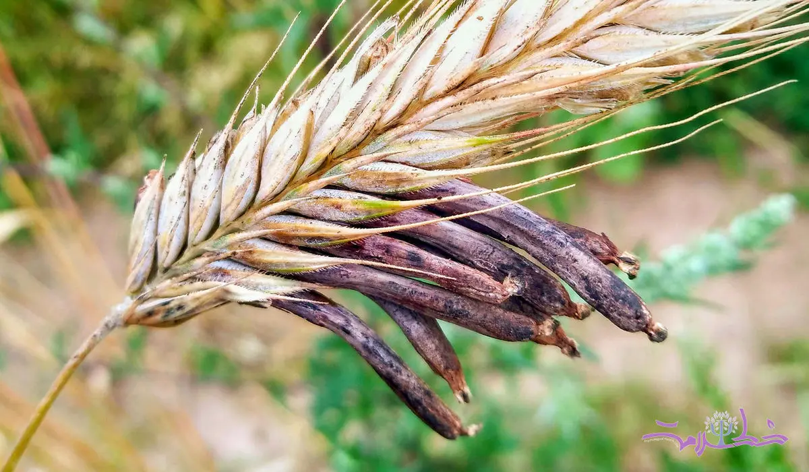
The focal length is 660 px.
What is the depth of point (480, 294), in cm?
7.1
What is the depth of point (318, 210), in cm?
7.6
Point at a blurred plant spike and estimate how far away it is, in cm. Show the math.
Pixel: (714, 252)
Edge pixels: (642, 294), (795, 205)
Apparent size = √((795 − 642)² + (294 − 205)²) = 177 px
Actual size ≈ 3.0 cm
Distance from the camera = focal length × actual size ÷ apparent size = 660 × 3.0 ÷ 177 = 11.2 cm
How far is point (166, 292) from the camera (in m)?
0.081
